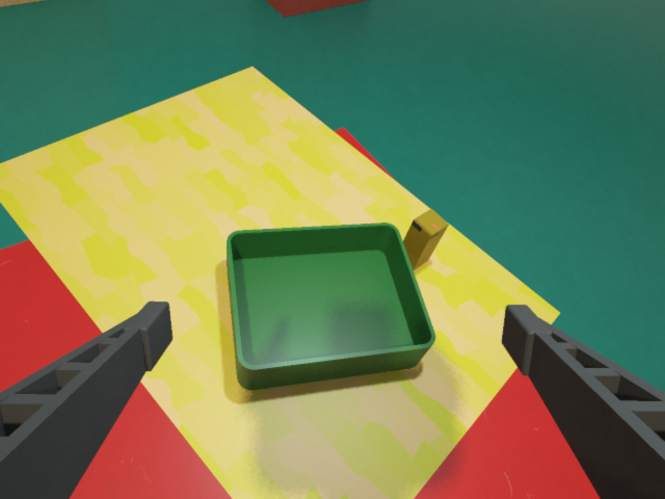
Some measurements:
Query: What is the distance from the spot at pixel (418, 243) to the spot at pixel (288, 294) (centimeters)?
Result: 13.3 cm.
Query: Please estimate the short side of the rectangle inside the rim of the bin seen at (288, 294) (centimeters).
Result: 12.5 cm.
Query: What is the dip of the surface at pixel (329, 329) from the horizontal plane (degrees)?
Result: 0 deg.
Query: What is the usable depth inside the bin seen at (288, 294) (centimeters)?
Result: 4.0 cm.
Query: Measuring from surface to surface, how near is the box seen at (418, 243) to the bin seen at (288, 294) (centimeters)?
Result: 0.8 cm.
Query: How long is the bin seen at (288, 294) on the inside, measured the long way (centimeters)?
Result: 15.6 cm.
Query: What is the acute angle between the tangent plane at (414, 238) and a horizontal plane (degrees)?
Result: 90 deg.
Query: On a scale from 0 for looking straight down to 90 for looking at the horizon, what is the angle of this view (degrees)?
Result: 38 deg.
